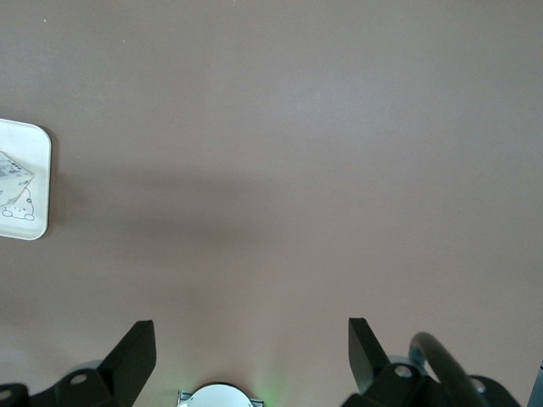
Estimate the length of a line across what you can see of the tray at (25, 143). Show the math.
True size: about 22.2 cm
Opposite edges: (25, 123), (25, 239)
Apparent size = 239 - 123 = 116 px
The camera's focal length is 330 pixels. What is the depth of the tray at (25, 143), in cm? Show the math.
Distance from the camera = focal length * true size / apparent size = 330 * 22.2 / 116 = 63.2 cm
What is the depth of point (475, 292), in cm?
67.2
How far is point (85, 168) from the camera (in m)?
0.612
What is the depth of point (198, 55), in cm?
57.2
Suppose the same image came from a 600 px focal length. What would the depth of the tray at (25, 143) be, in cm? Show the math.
Distance from the camera = focal length * true size / apparent size = 600 * 22.2 / 116 = 114.8 cm
